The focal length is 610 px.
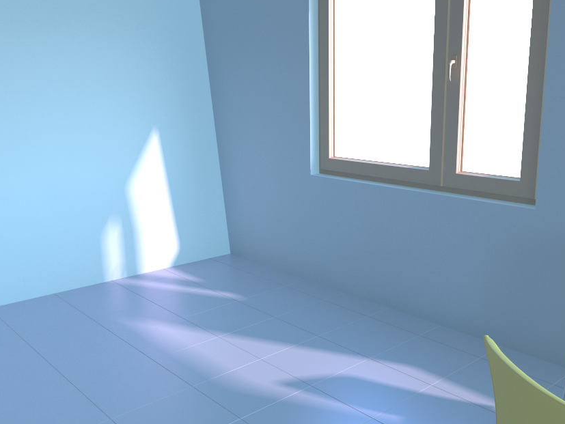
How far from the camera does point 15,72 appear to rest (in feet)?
11.9

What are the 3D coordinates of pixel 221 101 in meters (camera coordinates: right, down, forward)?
(-0.45, -0.81, 4.45)

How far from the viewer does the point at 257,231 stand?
14.3 feet

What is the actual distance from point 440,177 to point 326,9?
1237mm

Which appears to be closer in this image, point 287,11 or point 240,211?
point 287,11

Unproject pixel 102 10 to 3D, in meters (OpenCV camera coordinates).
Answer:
(-1.18, -1.32, 3.98)

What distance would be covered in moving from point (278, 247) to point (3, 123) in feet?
6.27

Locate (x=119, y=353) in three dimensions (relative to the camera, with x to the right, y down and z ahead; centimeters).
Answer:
(-82, 71, 301)

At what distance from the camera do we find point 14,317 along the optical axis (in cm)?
349

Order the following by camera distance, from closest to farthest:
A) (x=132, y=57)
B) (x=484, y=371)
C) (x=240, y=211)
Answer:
(x=484, y=371)
(x=132, y=57)
(x=240, y=211)

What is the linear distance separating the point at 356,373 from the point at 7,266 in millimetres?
2252

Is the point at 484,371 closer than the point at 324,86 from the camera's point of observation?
Yes

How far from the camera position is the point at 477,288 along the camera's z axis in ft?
10.0

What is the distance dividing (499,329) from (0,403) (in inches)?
91.8

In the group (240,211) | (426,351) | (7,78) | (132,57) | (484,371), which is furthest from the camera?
(240,211)

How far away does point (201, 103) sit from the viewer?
4.49 meters

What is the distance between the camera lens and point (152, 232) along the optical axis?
4.25 metres

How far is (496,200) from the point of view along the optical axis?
297cm

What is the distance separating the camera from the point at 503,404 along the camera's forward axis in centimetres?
145

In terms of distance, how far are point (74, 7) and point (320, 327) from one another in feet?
8.28

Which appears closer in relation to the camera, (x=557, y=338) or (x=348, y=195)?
(x=557, y=338)

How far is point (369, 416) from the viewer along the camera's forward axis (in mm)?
2408

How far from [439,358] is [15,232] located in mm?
2569
